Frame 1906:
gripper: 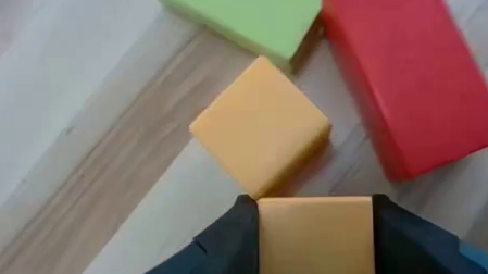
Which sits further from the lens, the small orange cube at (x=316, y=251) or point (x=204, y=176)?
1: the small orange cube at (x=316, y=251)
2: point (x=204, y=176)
2
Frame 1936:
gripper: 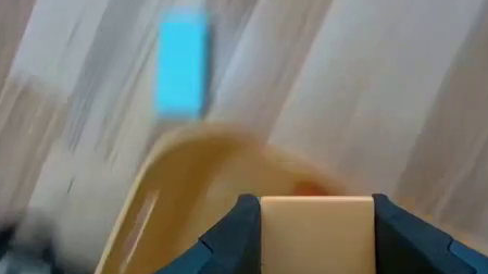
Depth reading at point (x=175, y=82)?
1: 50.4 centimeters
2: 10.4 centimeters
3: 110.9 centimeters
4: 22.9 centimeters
4
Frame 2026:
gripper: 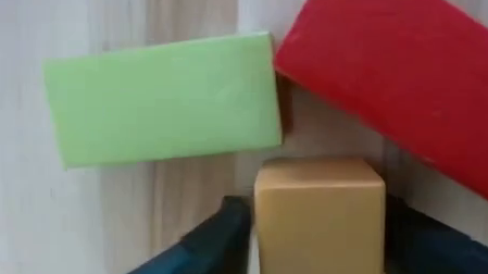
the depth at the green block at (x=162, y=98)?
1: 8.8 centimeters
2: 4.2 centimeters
1
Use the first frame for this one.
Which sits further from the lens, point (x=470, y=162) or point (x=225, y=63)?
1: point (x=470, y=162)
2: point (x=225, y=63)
2
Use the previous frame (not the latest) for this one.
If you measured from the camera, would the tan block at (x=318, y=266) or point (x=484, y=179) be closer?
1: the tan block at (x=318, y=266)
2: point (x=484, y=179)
1
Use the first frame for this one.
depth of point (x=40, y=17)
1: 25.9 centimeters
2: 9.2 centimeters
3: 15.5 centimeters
3
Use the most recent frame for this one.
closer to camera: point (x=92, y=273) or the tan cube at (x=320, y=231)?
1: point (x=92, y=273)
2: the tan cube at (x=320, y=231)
2
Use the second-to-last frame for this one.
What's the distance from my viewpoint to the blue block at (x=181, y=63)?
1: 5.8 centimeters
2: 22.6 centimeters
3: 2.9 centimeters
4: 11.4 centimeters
2
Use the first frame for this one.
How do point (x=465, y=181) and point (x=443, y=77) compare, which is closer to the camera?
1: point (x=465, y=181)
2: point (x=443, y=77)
2
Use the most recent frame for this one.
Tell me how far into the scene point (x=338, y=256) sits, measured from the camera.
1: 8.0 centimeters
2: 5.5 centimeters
1
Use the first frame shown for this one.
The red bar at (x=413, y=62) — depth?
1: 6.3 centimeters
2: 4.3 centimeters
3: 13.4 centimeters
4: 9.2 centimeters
4
